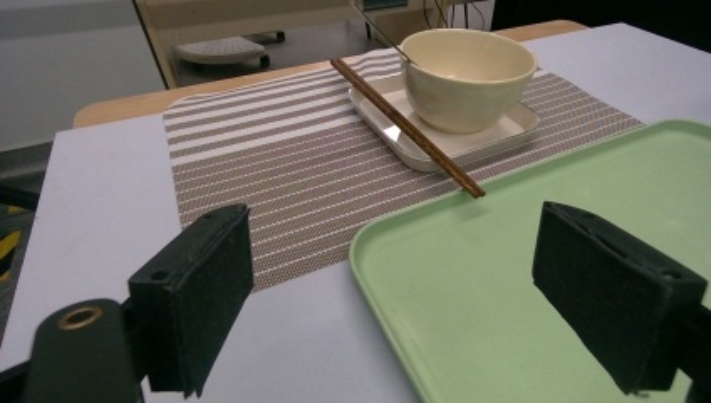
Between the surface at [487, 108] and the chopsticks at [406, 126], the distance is 68 mm.
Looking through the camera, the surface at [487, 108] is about 305 mm away.
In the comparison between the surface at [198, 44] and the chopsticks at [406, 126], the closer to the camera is the chopsticks at [406, 126].
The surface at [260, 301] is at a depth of 220 mm.
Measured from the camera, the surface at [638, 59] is 491 mm away.
